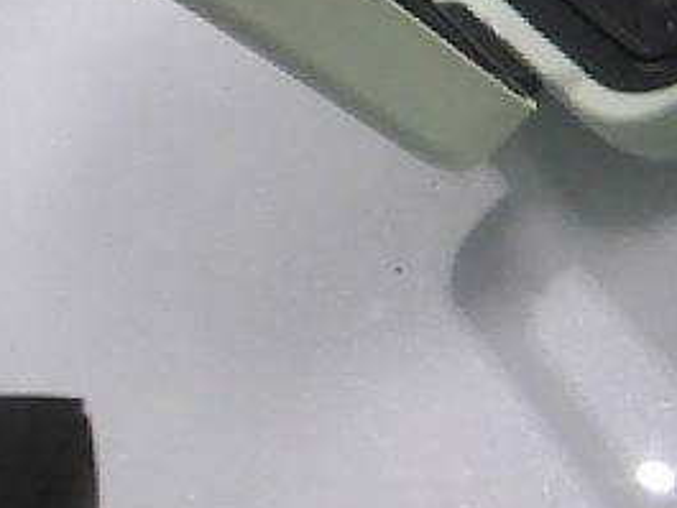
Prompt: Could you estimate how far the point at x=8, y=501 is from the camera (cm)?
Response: About 9.5 centimeters

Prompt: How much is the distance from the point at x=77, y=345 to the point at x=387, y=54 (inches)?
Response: About 12.1 inches

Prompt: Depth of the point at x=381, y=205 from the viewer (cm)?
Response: About 48.7 centimeters

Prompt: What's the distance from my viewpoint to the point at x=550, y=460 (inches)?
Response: About 15.2 inches

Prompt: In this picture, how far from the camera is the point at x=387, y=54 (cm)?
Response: About 29.9 centimeters

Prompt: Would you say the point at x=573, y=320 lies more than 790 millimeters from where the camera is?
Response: No

